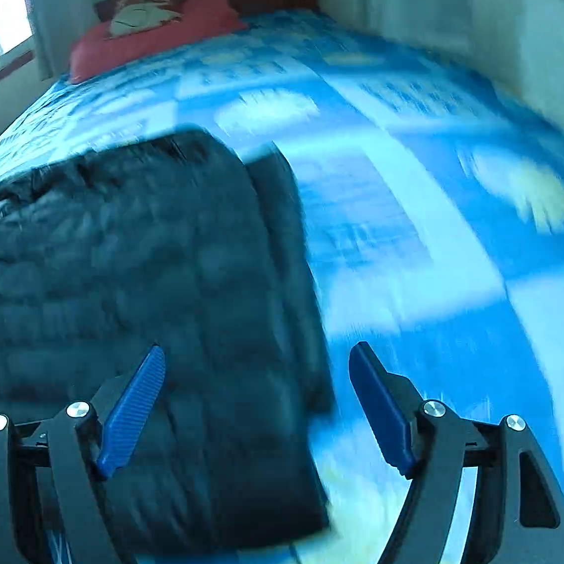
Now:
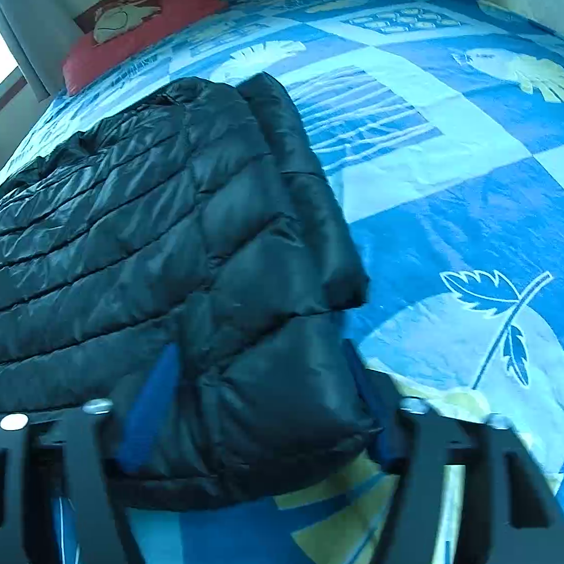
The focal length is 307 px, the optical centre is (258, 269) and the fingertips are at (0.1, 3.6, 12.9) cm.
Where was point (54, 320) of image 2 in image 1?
[47, 372]
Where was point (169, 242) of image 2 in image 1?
[168, 335]
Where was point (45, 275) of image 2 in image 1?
[37, 323]
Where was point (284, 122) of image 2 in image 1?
[289, 229]
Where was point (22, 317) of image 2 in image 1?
[12, 360]
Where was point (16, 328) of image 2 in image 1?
[5, 366]
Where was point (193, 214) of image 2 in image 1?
[194, 314]
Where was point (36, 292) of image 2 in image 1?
[26, 337]
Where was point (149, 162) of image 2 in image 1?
[152, 233]
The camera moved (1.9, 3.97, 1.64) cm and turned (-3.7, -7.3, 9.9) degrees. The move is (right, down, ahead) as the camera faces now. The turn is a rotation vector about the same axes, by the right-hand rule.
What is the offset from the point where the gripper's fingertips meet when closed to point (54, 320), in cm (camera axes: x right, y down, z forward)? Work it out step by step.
Match in image 1: (47, 372)
Lens distortion: too large to triangulate
Depth by eye ≈ 14.0 cm
Right of the camera ≈ -11.2 cm
Down from the camera ≈ 2.8 cm
From the fingertips = (right, down, depth) − fingertips = (-11.2, 2.8, 14.0) − (0.1, 3.6, 12.9) = (-11.3, -0.8, 1.1) cm
Between the fingers? no
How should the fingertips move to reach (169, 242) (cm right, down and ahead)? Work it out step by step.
Match in image 1: (168, 335)
Lens distortion: small
With the camera's turn undone = (168, 335) rotated by (3.7, 7.3, -9.9) degrees = (220, 324)
Disparity in y = 324 − 242 = 82 px
Pixels from centre = 324 − 269 = 55 px
Depth = (focal length × move down − pixels from centre × move ahead) / disparity = (307 × 3.97 − 55 × 1.64) / 82 = (1218.79 − 90.2) / 82 = 1128.59 / 82 = 13.8 cm
Right of the camera = (x − centre x) × depth / focal length = (169 − 258) × 13.8 / 307 = -4.0 cm
Down from the camera = (y − centre y) × depth / focal length = (242 − 269) × 13.8 / 307 = -1.2 cm
From the fingertips = (right, down, depth) − fingertips = (-4.0, -1.2, 13.8) − (0.1, 3.6, 12.9) = (-4.1, -4.8, 0.9) cm
Between the fingers? no
